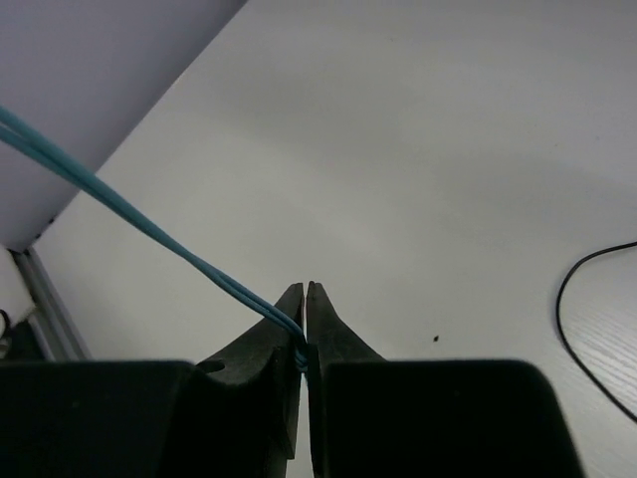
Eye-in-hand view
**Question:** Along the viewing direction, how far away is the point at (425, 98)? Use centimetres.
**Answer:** 38.1 cm.

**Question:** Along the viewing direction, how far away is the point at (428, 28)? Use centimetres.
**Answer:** 42.4 cm.

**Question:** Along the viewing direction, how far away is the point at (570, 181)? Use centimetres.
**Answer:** 28.7 cm.

